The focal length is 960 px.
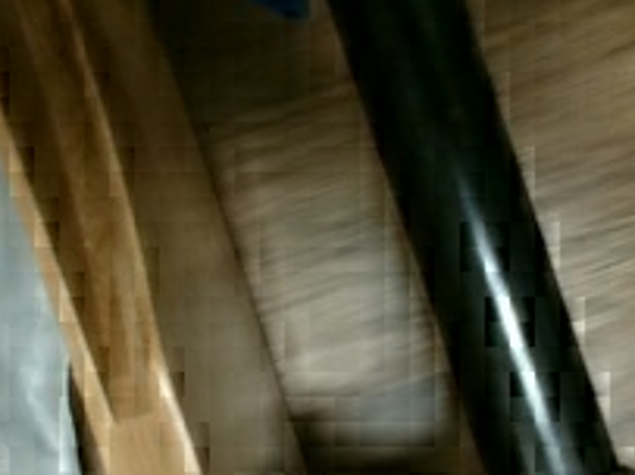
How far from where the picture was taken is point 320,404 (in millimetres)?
226

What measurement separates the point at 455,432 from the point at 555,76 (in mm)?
86

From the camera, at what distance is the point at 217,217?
0.716 feet

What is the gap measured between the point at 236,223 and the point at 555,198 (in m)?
0.075

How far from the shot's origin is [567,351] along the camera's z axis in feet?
0.516

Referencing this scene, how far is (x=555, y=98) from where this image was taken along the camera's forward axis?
222mm

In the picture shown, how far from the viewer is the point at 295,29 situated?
22.6 centimetres

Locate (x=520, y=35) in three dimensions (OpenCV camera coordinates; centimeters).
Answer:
(4.7, -4.7, 22.2)

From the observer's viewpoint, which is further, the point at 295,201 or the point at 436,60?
the point at 295,201

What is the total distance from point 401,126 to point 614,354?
0.095m

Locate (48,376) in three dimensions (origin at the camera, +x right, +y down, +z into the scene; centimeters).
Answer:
(-5.8, 3.0, 21.2)

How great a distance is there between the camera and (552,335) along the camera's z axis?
0.156 metres

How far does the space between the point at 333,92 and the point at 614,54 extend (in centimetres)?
6.5

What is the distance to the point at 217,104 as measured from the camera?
0.748ft

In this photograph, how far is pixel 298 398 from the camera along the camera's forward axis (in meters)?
0.227

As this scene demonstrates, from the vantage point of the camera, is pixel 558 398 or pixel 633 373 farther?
pixel 633 373

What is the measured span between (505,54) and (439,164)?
77mm

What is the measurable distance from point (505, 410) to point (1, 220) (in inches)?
4.67

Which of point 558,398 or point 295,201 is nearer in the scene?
point 558,398

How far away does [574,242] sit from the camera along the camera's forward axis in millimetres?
221

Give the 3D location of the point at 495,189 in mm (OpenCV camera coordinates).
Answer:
(29, -8, 156)
